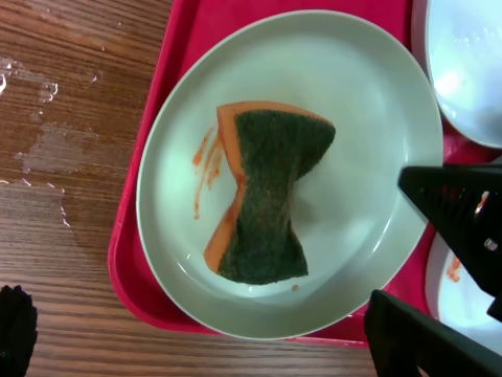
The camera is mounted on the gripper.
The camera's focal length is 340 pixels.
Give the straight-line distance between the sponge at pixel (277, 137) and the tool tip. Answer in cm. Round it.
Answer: 9
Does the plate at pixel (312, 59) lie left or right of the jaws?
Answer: right
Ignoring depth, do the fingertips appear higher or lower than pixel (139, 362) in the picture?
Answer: higher
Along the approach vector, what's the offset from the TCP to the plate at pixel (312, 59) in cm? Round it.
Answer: 13
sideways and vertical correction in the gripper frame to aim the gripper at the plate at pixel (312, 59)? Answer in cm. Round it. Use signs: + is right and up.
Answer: (6, 5)
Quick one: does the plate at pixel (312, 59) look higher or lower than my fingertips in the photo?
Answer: higher
